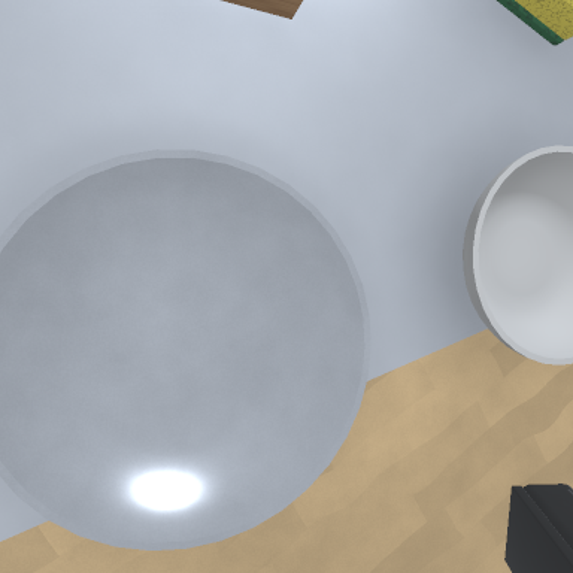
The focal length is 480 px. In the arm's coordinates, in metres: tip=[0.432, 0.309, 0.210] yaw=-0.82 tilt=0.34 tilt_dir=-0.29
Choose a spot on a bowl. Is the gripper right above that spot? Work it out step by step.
Bowl: at (555, 255)
Going straight down, the gripper lands at: (177, 376)
Error right in the picture ≈ 0.206 m
Error up in the picture ≈ 0.052 m
Picture right, in the arm's axes = (cos(yaw), sin(yaw)) = (cos(-0.82), sin(-0.82)) = (0.682, -0.731)
Picture up, in the arm's axes = (-sin(yaw), cos(yaw)) = (0.731, 0.682)
Move = error right · picture right + error up · picture up = 0.206 · (0.682, -0.731) + 0.052 · (0.731, 0.682) = (0.179, -0.115) m
Target = tip + move = (0.432, 0.309) + (0.179, -0.115) = (0.611, 0.194) m
Distance to move = √(0.179² + (-0.115)²) = 0.213 m
Lined up (within 0.02 m)? 0.213 ≥ 0.02, so no
